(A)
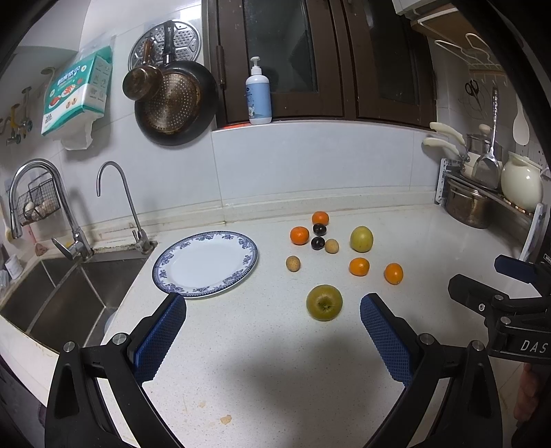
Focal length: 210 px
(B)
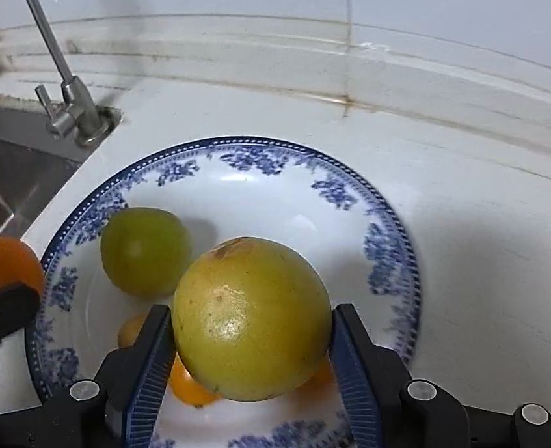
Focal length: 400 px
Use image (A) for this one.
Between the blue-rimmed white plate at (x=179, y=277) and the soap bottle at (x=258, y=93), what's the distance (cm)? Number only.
45.5
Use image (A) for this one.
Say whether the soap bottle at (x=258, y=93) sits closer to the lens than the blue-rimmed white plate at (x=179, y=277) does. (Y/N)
N
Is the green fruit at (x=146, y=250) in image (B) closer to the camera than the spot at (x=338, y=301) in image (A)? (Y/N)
Y
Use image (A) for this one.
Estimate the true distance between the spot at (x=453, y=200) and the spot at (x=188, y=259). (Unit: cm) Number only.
76.3
